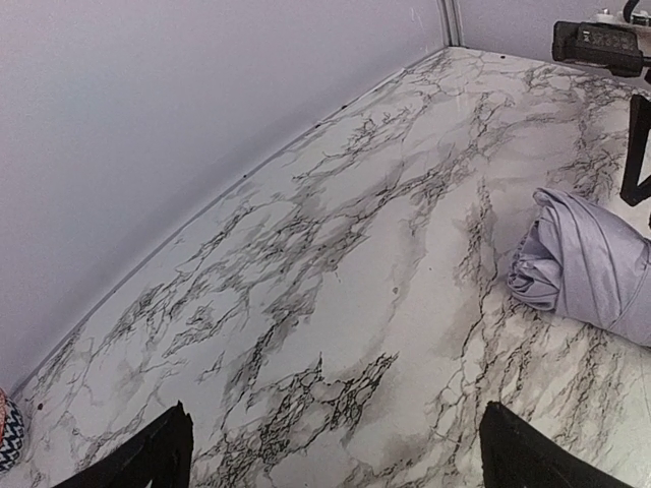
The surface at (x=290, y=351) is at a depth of 10.4 inches.
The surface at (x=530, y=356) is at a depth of 7.9 inches.
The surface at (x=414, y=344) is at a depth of 9.3 inches.
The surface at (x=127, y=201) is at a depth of 15.6 inches.
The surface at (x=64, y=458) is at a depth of 9.6 inches.
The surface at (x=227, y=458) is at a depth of 8.5 inches.
